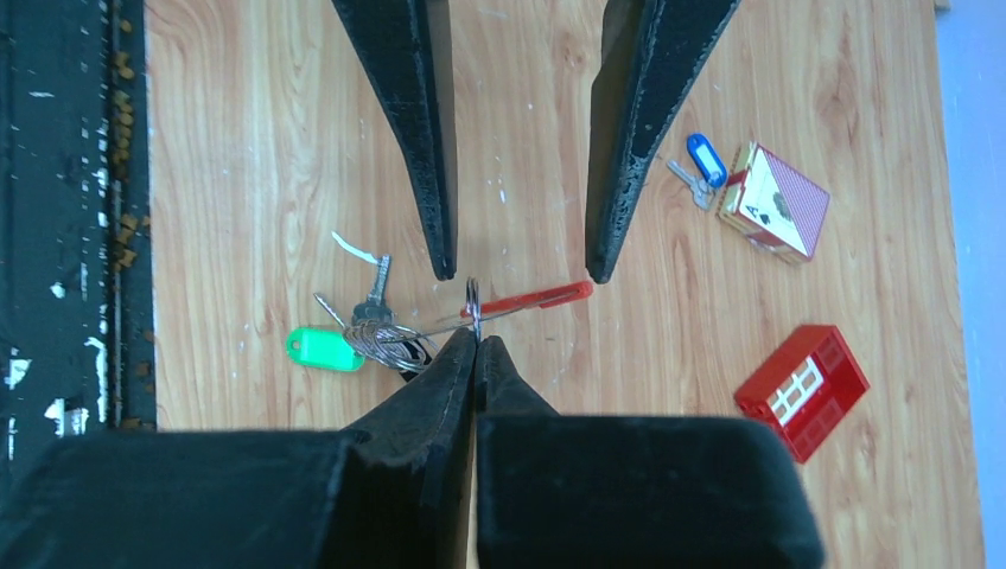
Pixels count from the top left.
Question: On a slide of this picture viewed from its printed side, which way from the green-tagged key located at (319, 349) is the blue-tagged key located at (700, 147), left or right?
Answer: right

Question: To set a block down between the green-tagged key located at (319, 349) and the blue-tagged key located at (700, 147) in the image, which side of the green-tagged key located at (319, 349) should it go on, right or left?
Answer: right

